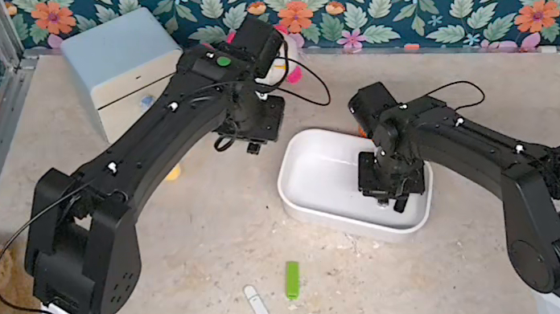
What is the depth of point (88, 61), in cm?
101.3
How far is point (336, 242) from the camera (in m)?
0.959
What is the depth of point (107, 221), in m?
0.503
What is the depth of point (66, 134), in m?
1.116
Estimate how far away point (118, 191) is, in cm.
52.8
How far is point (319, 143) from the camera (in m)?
1.018
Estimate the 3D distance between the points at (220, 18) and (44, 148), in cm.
42.7
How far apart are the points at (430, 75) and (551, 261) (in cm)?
67.9
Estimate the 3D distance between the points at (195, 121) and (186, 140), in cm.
2.1
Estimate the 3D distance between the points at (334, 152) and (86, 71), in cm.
44.9
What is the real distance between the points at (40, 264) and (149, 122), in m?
0.166
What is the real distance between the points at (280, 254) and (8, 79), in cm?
70.6
